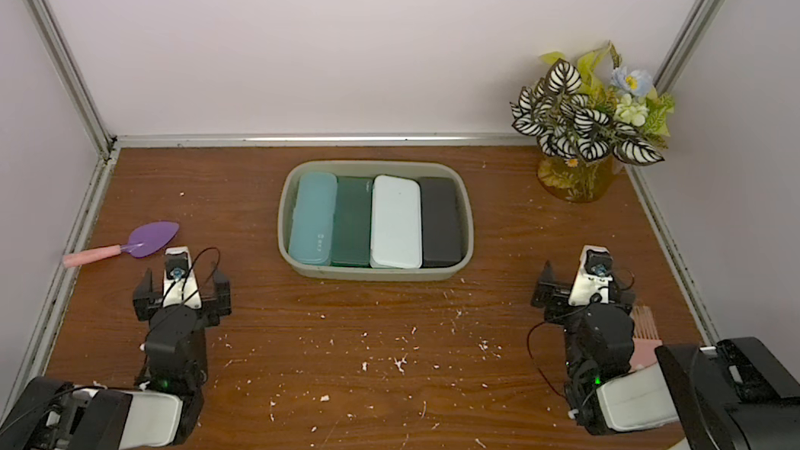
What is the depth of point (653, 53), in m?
1.075
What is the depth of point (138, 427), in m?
0.573
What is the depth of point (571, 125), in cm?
91.6
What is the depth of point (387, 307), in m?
0.976
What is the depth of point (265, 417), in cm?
85.7
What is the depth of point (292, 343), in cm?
94.4
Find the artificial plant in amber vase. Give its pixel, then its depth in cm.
(587, 115), 88.8 cm
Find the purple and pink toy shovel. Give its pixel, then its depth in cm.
(149, 237), 107.8 cm
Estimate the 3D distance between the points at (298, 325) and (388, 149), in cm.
46.7
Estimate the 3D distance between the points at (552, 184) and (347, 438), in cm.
64.7
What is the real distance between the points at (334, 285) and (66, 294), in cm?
49.8
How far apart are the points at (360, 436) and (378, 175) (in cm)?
47.5
